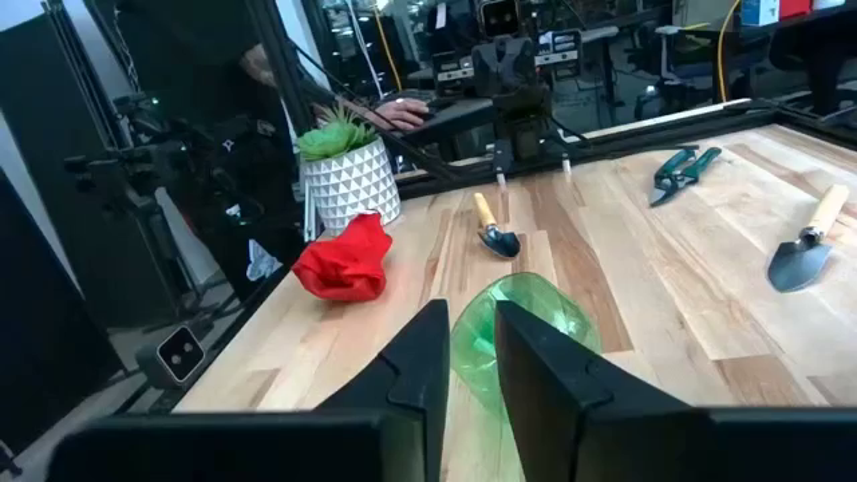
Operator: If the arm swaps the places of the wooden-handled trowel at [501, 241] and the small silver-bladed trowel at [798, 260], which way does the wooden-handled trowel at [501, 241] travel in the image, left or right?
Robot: Right
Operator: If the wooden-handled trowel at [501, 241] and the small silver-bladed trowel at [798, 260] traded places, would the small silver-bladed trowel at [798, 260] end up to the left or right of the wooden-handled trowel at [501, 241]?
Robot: Left
